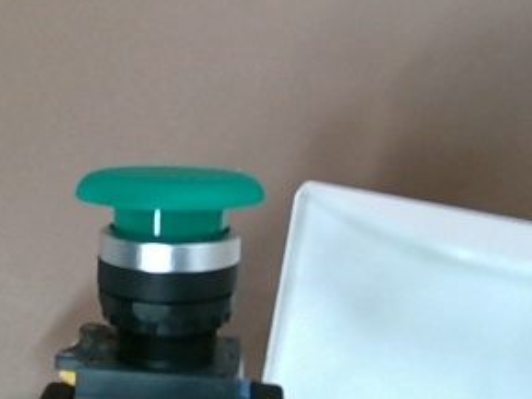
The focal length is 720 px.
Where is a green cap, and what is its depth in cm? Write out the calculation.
Pixel: (164, 203)
Edge pixels: (83, 200), (245, 207)
Size in pixels = sqrt((245 - 83)^2 + (207 - 200)^2) = 162 px
True size: about 3.4 cm
Distance from the camera = focal length * true size / size in pixels = 720 * 3.4 / 162 = 15.1 cm
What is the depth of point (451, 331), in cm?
32.7
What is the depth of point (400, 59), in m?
0.38
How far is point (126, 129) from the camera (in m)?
0.42
